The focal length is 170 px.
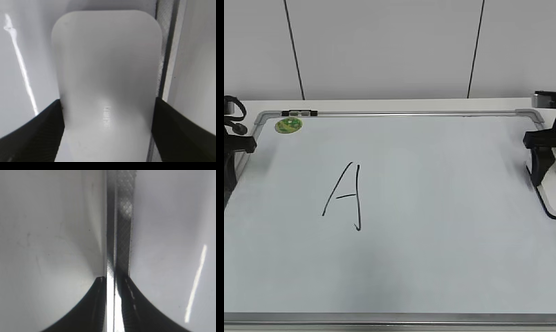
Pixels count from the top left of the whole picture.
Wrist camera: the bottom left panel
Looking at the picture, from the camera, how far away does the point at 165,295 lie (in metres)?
0.136

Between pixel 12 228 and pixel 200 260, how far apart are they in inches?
5.25

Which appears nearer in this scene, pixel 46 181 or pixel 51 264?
pixel 46 181

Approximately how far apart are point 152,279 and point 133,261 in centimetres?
2.3

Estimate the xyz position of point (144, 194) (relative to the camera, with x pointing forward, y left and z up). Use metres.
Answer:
(0.102, -0.022, 0.031)

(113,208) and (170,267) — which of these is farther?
(170,267)

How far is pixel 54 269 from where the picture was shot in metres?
0.124

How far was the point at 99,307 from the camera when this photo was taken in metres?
0.083

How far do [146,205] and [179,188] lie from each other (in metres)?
0.021

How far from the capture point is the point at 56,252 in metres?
0.119

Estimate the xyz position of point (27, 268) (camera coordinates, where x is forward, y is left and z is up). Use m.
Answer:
(0.122, 0.059, -0.017)

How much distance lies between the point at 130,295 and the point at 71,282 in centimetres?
5.7

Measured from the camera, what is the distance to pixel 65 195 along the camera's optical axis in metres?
0.103

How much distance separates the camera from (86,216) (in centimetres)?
10.9

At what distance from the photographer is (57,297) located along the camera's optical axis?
0.135 metres

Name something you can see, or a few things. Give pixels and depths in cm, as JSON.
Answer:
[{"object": "frame strip", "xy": [123, 220], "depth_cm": 10.6}]

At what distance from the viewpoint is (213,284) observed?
0.134 meters
